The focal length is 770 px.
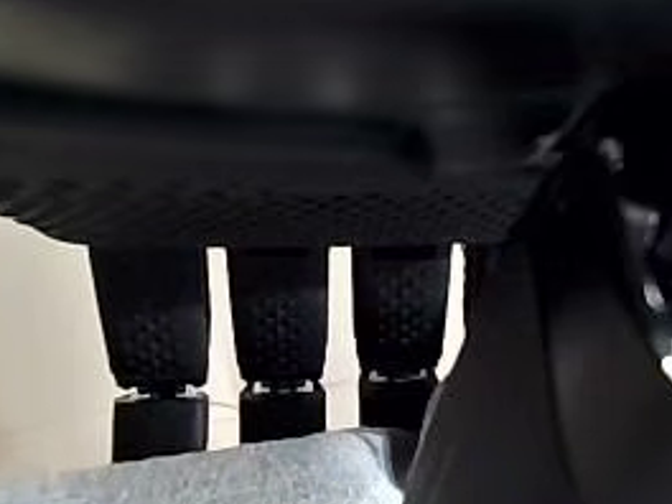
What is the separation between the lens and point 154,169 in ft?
0.240

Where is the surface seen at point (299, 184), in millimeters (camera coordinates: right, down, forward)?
(-3, -6, 75)

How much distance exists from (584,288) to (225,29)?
34 millimetres

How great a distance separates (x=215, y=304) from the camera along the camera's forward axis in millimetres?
132

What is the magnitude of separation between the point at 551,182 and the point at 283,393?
0.069 m

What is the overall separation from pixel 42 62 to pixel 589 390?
0.051 meters

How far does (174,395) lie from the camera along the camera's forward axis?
0.401 ft

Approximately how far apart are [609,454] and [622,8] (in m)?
0.034

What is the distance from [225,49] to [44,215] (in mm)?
41

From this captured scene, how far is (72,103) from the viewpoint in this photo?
6.6 centimetres

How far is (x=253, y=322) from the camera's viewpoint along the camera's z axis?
122 millimetres

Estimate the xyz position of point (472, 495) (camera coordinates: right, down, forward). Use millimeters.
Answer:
(14, 24, 74)

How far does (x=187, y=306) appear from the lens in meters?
0.115

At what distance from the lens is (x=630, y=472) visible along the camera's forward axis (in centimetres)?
6.0

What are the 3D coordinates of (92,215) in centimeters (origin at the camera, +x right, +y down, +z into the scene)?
(-2.8, -0.4, 9.1)

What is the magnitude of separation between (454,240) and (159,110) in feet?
0.134

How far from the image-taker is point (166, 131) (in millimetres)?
67

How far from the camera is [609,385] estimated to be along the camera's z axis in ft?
0.199
